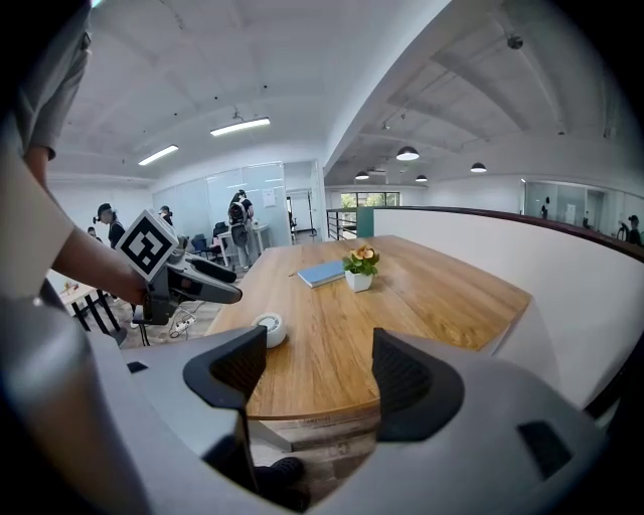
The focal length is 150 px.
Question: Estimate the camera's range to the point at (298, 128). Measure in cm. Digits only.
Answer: 324.3

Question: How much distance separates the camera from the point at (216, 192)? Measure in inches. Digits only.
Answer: 139.2

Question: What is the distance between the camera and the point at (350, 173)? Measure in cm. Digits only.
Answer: 527.7

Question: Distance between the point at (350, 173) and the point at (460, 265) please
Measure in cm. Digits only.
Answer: 566.8

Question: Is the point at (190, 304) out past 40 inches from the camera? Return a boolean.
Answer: true

